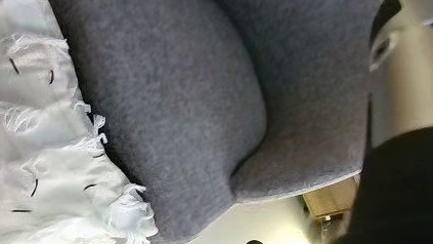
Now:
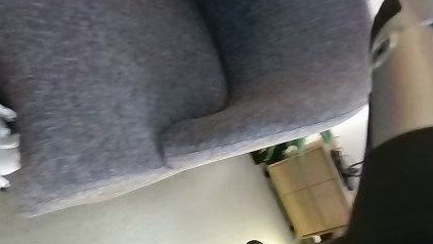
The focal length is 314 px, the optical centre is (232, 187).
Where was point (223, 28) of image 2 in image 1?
[263, 56]
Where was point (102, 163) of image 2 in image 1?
[203, 216]
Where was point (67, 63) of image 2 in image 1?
[175, 142]
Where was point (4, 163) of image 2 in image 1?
[149, 229]
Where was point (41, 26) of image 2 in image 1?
[158, 117]
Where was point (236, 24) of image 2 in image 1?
[276, 53]
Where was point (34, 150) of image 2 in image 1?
[162, 215]
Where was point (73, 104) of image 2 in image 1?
[182, 174]
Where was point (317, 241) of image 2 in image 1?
[328, 220]
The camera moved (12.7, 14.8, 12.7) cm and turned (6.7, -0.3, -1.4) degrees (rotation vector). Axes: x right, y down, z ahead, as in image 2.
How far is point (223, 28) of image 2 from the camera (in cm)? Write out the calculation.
Match in image 1: (263, 56)
Lens distortion: small
With the camera's turn undone = (263, 56) rotated by (-6.7, 0.3, 1.4) degrees = (266, 98)
Parallax in y = 98 - 28 = 70 px
Pixels from centre = 98 - 187 = -89 px
Depth = (focal length * move down - pixels from centre * move ahead) / parallax = (314 * 14.8 - (-89) * 12.7) / 70 = (4647.2 - (-1130.3)) / 70 = 5777.5 / 70 = 82.5 cm
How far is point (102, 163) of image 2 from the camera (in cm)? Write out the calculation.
Match in image 1: (203, 216)
Lens distortion: small
With the camera's turn undone = (203, 216) rotated by (-6.7, 0.3, 1.4) degrees = (203, 253)
Parallax in x = 203 - 102 = 101 px
Pixels from centre = 203 - 232 = -29 px
Depth = (focal length * move right - pixels from centre * move ahead) / parallax = (314 * 12.7 - (-29) * 12.7) / 101 = (3987.8 - (-368.3)) / 101 = 4356.1 / 101 = 43.1 cm
